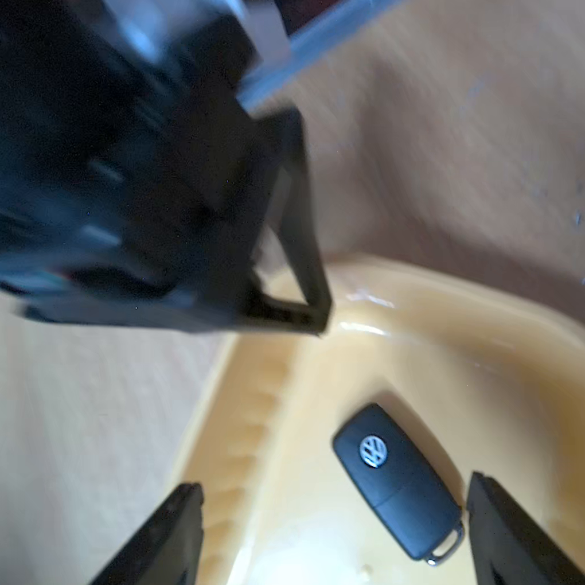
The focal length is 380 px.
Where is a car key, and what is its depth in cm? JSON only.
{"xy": [399, 480], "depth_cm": 17.9}
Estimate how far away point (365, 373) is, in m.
0.21
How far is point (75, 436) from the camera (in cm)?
24.2
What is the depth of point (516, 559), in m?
0.07
